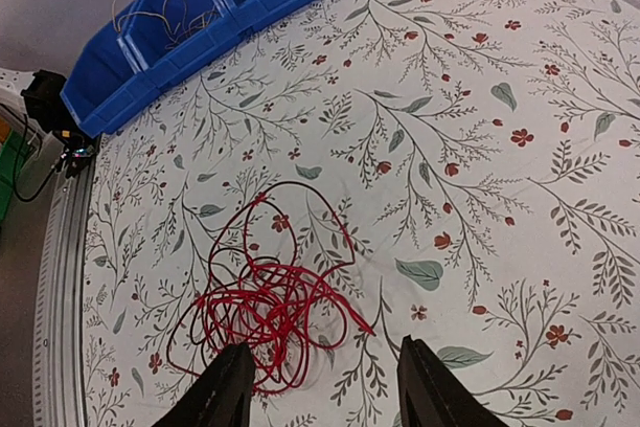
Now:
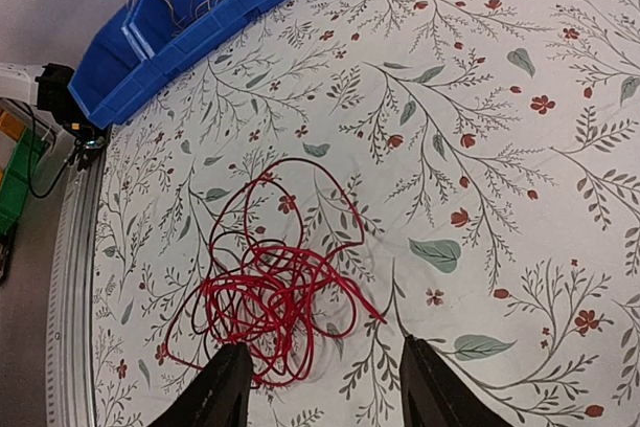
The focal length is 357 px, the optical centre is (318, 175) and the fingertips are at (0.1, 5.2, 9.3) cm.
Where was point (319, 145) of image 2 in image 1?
[311, 168]
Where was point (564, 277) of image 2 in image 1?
[536, 296]
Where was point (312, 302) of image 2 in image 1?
[305, 316]
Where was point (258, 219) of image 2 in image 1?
[252, 236]
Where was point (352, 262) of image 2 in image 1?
[343, 279]
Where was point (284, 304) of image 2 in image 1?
[279, 317]
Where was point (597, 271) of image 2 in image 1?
[567, 291]
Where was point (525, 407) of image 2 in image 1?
[501, 411]
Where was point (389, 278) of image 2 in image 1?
[377, 294]
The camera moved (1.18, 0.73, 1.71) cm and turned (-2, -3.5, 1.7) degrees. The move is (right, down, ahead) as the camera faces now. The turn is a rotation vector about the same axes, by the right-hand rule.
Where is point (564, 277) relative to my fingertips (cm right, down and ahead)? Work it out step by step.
Match in image 1: (536, 296)
Lens distortion: too large to triangulate
Depth by eye: about 15.3 cm
Right of the camera: about 13.0 cm
Down from the camera: about 5.4 cm
From the fingertips = (right, down, depth) - fingertips = (13.0, 5.4, 15.3) - (0.1, 5.2, 9.3) = (12.9, 0.2, 6.0) cm
Between the fingers? no
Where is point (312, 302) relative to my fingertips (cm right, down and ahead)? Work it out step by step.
Match in image 1: (305, 316)
Lens distortion: small
With the camera's turn undone = (305, 316) rotated by (2, 3.5, -1.7) degrees = (331, 302)
Parallax in x = 331 - 312 = 19 px
Pixels from centre = 331 - 318 = 13 px
Depth = (focal length * move right - pixels from centre * move ahead) / parallax = (357 * 1.18 - 13 * 1.71) / 19 = (421.26 - 22.23) / 19 = 399.03 / 19 = 21.0 cm
Right of the camera: about -0.4 cm
Down from the camera: about 7.8 cm
From the fingertips = (right, down, depth) - fingertips = (-0.4, 7.8, 21.0) - (0.1, 5.2, 9.3) = (-0.5, 2.6, 11.7) cm
Between the fingers? no
